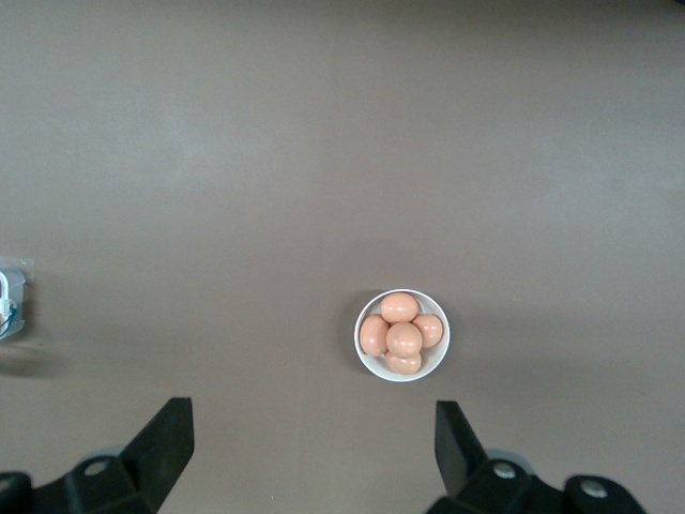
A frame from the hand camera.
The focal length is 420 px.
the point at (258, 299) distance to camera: 55.8 cm
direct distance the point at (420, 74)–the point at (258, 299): 36.0 cm
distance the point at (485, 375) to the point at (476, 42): 43.6 cm
